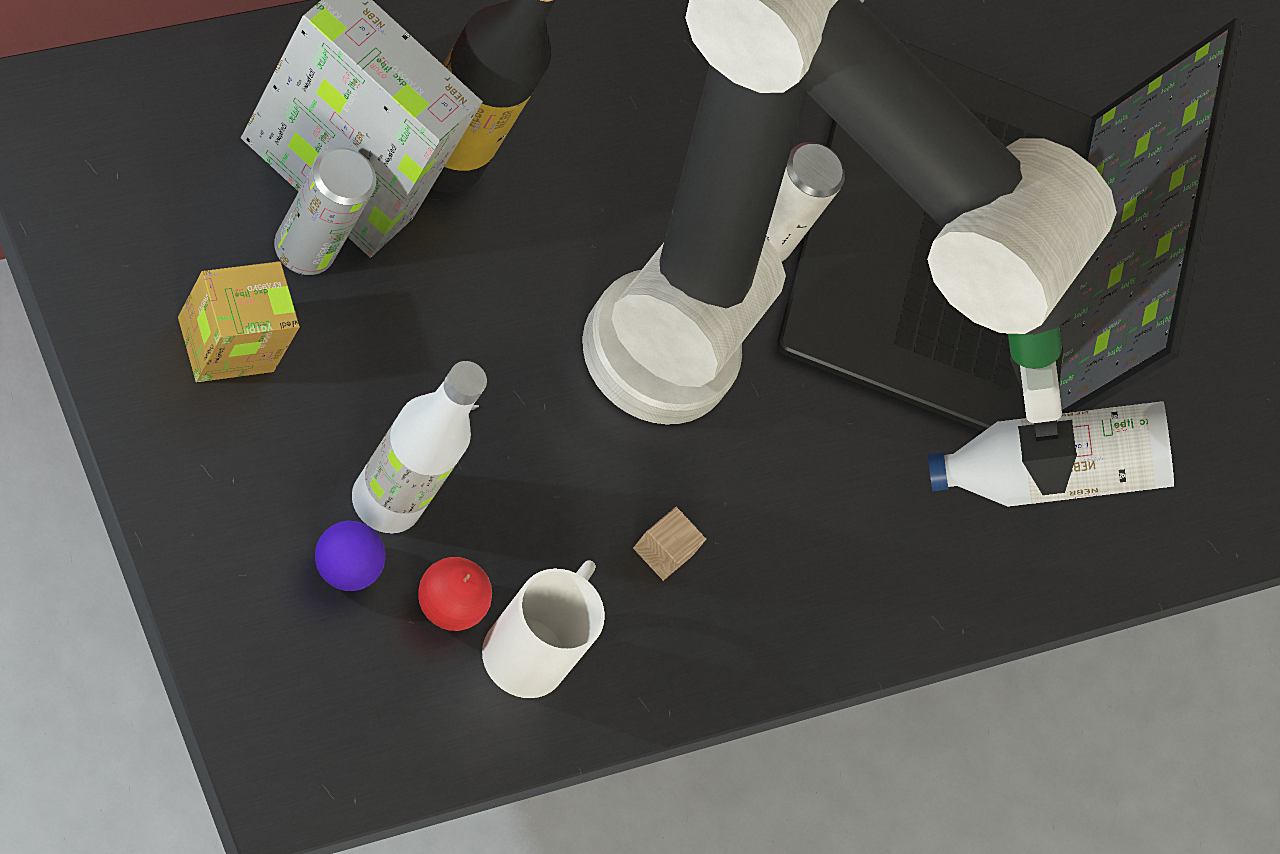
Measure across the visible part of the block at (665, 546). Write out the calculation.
True size ≈ 5.0 cm
Edge pixels: (647, 563), (691, 523)
Size in the image = √((691 - 647)² + (563 - 523)²) = 59 px
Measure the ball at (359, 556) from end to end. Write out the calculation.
True size ≈ 5.6 cm
Edge pixels: (315, 556), (385, 556)
Size in the image = 385 - 315 = 70 px
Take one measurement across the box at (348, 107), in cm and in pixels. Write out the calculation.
True size ≈ 16.5 cm
Edge pixels: (286, 50), (432, 185)
Size in the image = √((432 - 286)² + (185 - 50)²) = 199 px
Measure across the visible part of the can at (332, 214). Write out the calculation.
True size ≈ 5.1 cm
Edge pixels: (297, 195), (352, 226)
Size in the image = √((352 - 297)² + (226 - 195)²) = 63 px
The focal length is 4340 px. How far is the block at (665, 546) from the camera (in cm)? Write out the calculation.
Depth = focal length × true size / size in the image = 4340 × 5.0 / 59 = 367.8 cm
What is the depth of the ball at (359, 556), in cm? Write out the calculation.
Depth = focal length × true size / size in the image = 4340 × 5.6 / 70 = 347.2 cm
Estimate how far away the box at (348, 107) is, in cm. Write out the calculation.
Depth = focal length × true size / size in the image = 4340 × 16.5 / 199 = 359.8 cm
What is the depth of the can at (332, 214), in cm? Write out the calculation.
Depth = focal length × true size / size in the image = 4340 × 5.1 / 63 = 351.3 cm
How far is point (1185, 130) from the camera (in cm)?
376.3
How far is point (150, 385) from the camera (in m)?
3.531
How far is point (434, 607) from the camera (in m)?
3.486
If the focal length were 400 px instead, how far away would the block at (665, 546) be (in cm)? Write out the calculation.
Depth = focal length × true size / size in the image = 400 × 5.0 / 59 = 33.9 cm
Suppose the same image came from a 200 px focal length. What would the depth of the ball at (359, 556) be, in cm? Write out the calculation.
Depth = focal length × true size / size in the image = 200 × 5.6 / 70 = 16.0 cm
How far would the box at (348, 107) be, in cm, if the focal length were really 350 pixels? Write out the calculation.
Depth = focal length × true size / size in the image = 350 × 16.5 / 199 = 29.0 cm
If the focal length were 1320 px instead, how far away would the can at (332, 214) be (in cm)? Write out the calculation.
Depth = focal length × true size / size in the image = 1320 × 5.1 / 63 = 106.9 cm
